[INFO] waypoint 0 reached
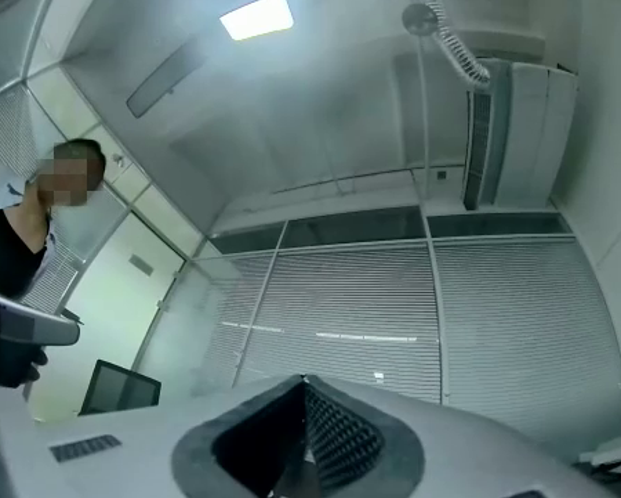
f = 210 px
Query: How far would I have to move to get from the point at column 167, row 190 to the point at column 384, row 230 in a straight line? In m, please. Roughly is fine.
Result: 2.5
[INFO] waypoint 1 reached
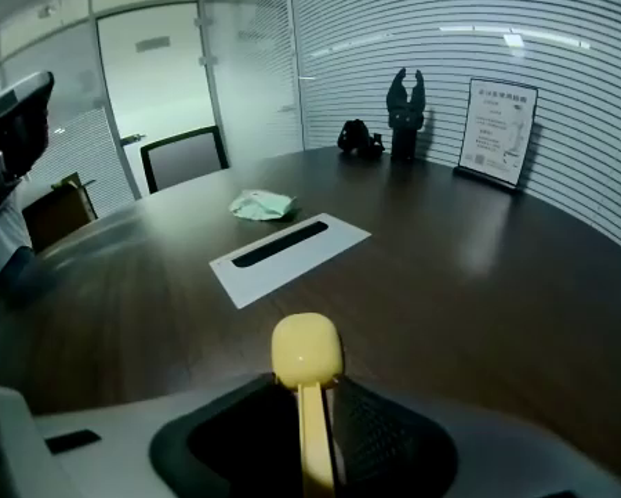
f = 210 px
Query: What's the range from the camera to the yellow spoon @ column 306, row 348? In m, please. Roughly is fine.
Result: 0.1
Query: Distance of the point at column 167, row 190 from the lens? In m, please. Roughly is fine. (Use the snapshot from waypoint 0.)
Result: 2.2
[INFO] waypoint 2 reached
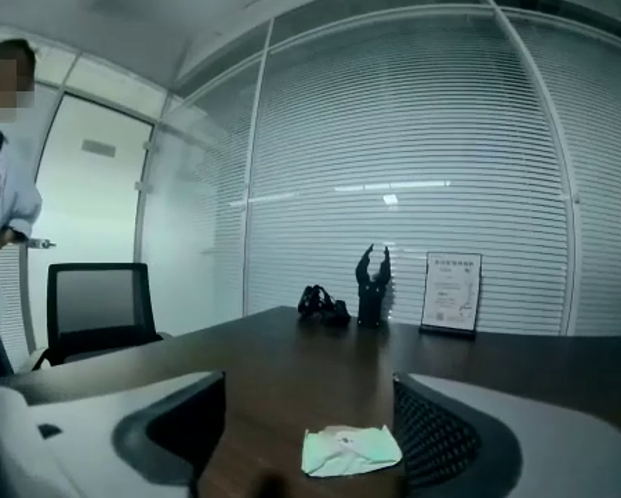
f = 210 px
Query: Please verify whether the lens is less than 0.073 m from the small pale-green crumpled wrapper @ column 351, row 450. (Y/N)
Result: N
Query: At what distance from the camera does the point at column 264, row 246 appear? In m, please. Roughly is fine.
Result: 0.9
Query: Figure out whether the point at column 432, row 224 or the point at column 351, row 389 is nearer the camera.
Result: point at column 351, row 389
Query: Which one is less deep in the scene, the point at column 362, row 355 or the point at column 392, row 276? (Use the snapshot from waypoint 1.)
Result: point at column 362, row 355
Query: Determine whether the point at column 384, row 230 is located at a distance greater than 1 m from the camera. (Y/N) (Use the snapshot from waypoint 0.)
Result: Y
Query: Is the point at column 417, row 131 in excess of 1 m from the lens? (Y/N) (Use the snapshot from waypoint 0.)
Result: Y
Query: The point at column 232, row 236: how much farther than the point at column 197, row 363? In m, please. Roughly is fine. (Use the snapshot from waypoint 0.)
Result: 1.1
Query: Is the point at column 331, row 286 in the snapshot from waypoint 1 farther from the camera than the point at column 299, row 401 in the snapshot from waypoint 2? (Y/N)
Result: N
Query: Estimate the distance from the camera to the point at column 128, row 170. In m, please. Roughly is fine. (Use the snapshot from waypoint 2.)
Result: 1.4
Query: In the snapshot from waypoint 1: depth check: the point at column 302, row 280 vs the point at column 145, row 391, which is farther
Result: point at column 302, row 280
